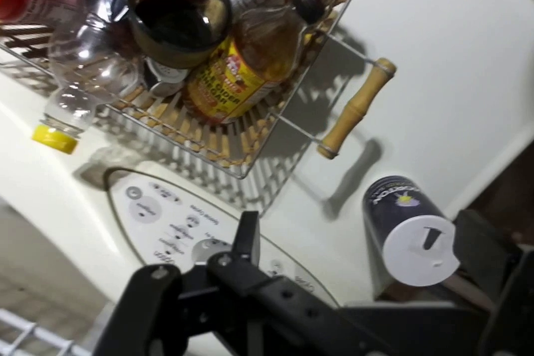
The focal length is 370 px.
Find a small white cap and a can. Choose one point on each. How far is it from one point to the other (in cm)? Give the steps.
Small white cap: at (419, 266), depth ≈ 39.4 cm
Can: at (412, 231), depth ≈ 38.0 cm
Difference across the image ≈ 4.1 cm
Depth difference = 39.4 - 38.0 = 1.4 cm
Total distance = √(difference across the image² + depth difference²) = √(4.1² + 1.4²) = 4.3 cm
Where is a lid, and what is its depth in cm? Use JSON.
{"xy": [46, 135], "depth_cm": 32.0}
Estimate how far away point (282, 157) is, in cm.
49.9
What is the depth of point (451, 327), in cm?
8.9
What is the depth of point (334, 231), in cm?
53.5
